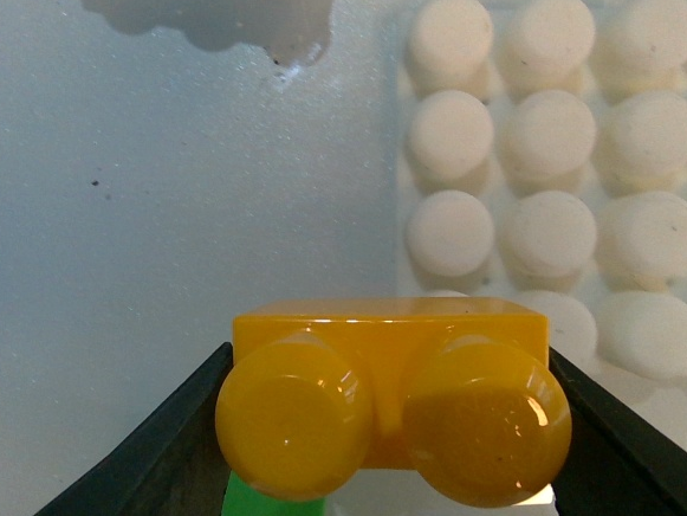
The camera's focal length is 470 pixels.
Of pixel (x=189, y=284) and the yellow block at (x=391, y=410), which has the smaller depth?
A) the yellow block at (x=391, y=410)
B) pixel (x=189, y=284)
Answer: A) the yellow block at (x=391, y=410)
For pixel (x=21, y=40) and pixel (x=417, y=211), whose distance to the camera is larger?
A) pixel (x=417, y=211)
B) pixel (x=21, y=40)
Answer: B) pixel (x=21, y=40)
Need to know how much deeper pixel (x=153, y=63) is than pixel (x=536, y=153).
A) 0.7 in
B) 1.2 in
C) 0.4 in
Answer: B) 1.2 in
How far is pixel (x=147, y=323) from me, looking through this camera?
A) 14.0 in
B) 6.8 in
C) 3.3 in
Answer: B) 6.8 in
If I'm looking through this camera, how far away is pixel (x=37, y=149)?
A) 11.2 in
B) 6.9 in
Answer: B) 6.9 in
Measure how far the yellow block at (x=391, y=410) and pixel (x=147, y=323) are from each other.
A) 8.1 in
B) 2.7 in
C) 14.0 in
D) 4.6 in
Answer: D) 4.6 in
